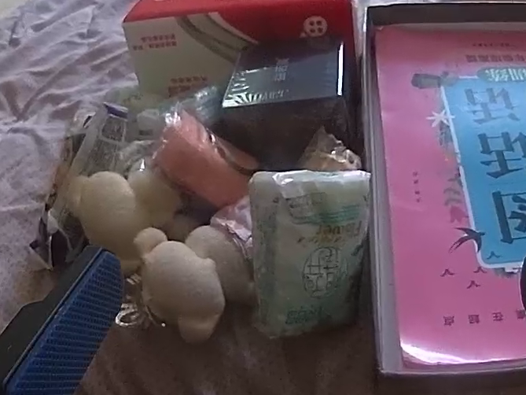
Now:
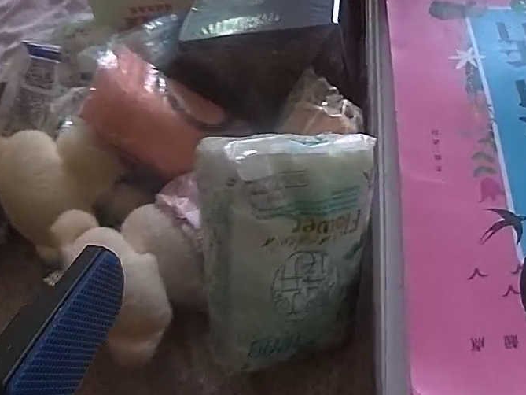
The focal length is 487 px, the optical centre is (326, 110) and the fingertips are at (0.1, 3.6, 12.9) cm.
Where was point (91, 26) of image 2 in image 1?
[141, 92]
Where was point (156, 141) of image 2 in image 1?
[209, 180]
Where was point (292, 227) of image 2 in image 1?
[316, 230]
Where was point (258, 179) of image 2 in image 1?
[294, 197]
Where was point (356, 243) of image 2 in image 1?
[359, 245]
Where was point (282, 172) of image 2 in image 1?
[310, 193]
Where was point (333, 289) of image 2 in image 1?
[344, 276]
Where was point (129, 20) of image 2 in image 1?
[170, 89]
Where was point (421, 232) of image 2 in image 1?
[405, 245]
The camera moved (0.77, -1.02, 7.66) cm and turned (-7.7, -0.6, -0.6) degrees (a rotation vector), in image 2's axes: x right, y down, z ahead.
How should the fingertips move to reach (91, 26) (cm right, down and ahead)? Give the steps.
In image 1: (141, 92)
Lens distortion: too large to triangulate
Estimated depth ≈ 30.3 cm
Right of the camera ≈ -16.1 cm
Down from the camera ≈ -5.8 cm
Offset = (right, down, depth) - fingertips = (-16.1, -5.8, 30.3) - (0.1, 3.6, 12.9) = (-16.2, -9.4, 17.4) cm
Between the fingers? no
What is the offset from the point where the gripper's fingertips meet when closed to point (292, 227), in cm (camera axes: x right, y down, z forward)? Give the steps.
In image 1: (316, 230)
Lens distortion: small
With the camera's turn undone = (316, 230) rotated by (7.7, 0.6, 0.6) degrees = (320, 162)
Disparity in y = 162 - 227 = -65 px
Pixels from centre = 162 - 110 = 52 px
Depth = (focal length * move down - pixels from centre * move ahead) / disparity = (487 * (-1.02) - 52 * 7.66) / (-65) = (-496.74 - 398.32) / (-65) = -895.06 / (-65) = 13.8 cm
Right of the camera = (x - centre x) * depth / focal length = (292 - 326) * 13.8 / 487 = -1.0 cm
Down from the camera = (y - centre y) * depth / focal length = (227 - 110) * 13.8 / 487 = 3.3 cm
Offset = (right, down, depth) - fingertips = (-1.0, 3.3, 13.8) - (0.1, 3.6, 12.9) = (-1.1, -0.3, 0.9) cm
Between the fingers? maybe
